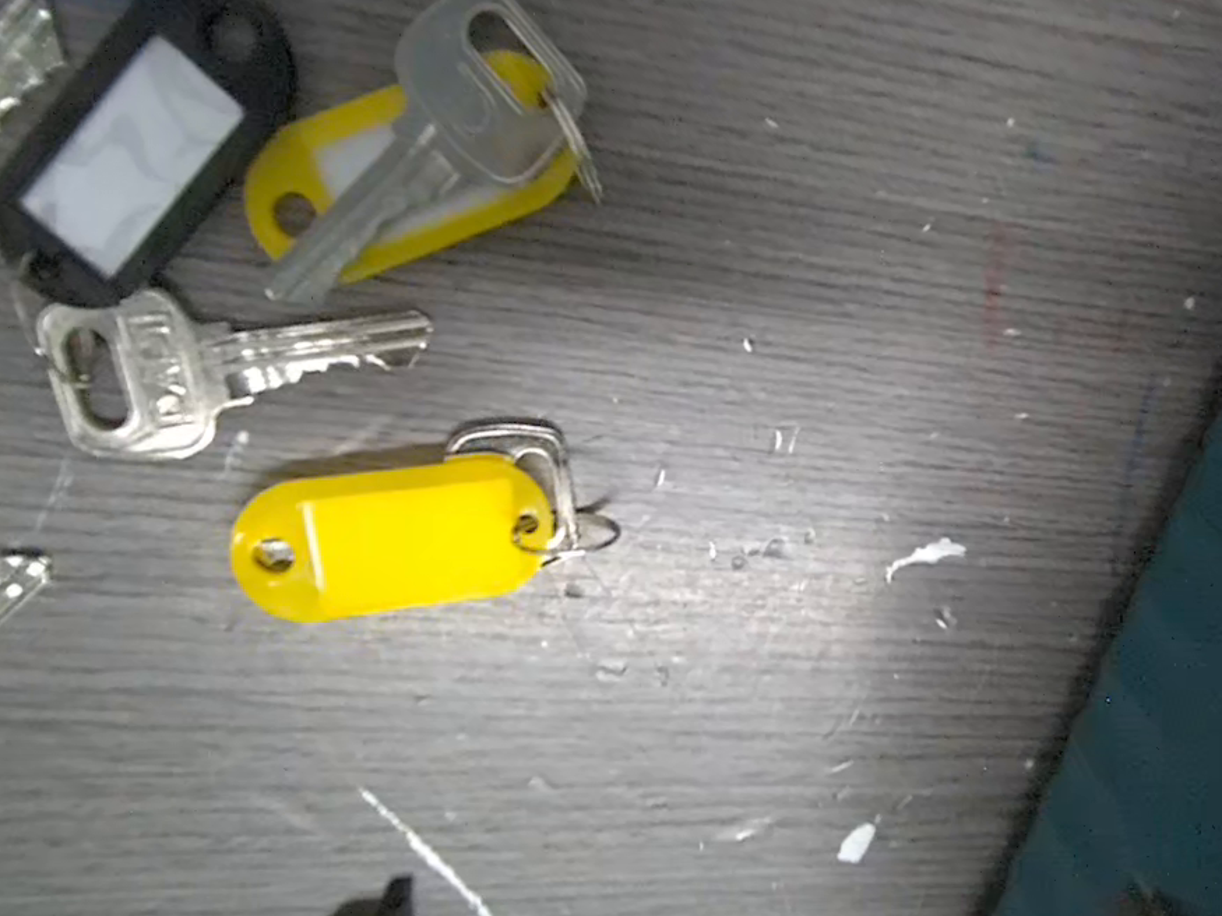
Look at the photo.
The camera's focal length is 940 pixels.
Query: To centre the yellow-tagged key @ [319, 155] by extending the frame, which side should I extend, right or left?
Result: Left.
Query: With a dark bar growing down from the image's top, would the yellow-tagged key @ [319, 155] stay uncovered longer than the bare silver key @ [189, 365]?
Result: No.
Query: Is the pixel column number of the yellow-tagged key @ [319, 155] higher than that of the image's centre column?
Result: No.
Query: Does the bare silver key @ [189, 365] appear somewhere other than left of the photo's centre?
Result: No.
